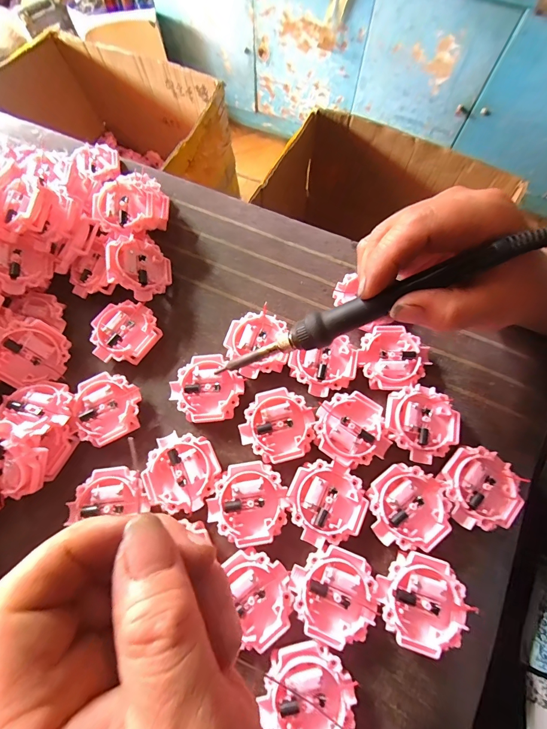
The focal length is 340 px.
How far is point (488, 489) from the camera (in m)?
0.23
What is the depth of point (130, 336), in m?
0.28
